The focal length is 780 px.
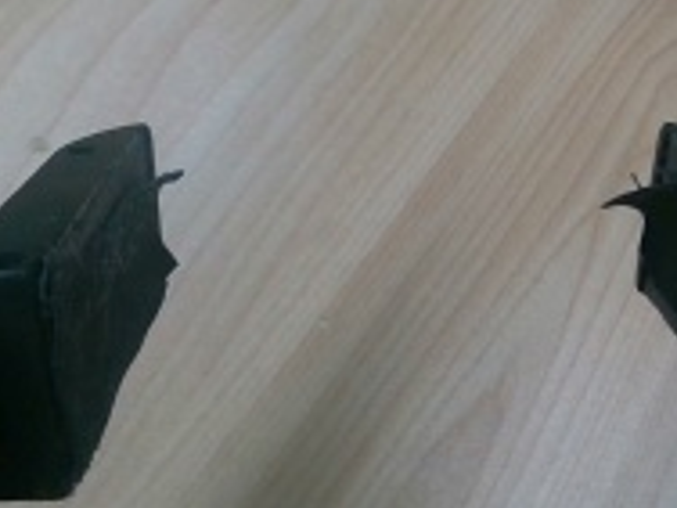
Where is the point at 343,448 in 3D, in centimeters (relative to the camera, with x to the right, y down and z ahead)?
(0.1, 3.8, 15.7)

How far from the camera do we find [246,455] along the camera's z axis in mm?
154

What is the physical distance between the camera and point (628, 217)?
0.19 m

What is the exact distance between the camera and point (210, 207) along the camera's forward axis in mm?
173

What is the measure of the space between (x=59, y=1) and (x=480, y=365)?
13.3cm

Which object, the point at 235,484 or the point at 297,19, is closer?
the point at 235,484

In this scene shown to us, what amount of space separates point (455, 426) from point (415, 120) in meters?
0.07

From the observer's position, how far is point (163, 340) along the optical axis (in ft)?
0.53

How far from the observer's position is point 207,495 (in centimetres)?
15.1

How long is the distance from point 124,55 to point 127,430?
0.09 m

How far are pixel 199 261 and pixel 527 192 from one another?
78 mm

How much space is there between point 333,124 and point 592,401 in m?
0.09

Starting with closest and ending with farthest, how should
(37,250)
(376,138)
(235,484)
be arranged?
(37,250) → (235,484) → (376,138)

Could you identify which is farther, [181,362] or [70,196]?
[181,362]

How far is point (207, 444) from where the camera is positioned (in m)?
0.15

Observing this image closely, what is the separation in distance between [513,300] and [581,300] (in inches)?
0.62

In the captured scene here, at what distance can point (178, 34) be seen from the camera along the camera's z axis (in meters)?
0.19

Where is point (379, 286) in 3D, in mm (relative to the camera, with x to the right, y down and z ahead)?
(9, 7, 172)

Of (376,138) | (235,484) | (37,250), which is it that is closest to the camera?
(37,250)

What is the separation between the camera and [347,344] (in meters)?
0.17

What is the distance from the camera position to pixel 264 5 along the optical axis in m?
0.20

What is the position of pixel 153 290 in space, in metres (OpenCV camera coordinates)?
(-0.024, 0.005, 0.103)

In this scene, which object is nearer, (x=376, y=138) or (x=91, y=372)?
(x=91, y=372)
